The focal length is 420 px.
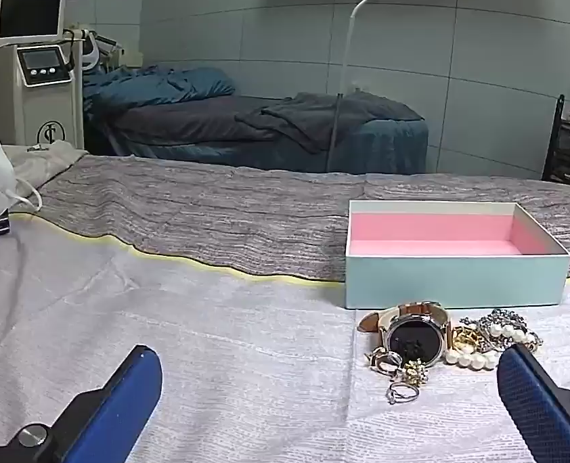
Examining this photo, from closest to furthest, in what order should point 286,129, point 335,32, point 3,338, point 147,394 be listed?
point 147,394, point 3,338, point 286,129, point 335,32

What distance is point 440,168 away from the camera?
64.70 inches

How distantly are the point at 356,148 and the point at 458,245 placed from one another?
77.0cm

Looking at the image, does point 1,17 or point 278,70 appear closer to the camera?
point 1,17

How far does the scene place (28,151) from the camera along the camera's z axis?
78.0 centimetres

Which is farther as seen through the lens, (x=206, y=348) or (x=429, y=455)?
(x=206, y=348)

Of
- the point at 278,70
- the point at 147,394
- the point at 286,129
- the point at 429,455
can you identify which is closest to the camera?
the point at 147,394

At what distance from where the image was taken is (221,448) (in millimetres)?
203

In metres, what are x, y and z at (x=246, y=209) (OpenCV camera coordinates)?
(-0.054, -0.030, 0.571)

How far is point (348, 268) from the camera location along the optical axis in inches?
12.97

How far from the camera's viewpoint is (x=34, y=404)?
20.9cm

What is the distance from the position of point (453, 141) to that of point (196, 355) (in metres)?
1.566

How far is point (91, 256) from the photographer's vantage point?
406 mm

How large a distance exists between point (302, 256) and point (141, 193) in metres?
0.302

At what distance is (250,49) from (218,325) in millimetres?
2125

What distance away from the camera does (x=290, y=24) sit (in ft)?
6.339

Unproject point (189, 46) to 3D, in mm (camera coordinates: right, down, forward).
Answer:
(-639, -1185, 2457)

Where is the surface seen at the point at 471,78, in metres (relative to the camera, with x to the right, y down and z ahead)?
(0.725, -0.609, 1.446)

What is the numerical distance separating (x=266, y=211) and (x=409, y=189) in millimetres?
232

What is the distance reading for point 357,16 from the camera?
1.683 metres

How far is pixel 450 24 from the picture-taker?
1.428 metres

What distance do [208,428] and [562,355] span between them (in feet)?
0.815

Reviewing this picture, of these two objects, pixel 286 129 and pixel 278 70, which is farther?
pixel 278 70
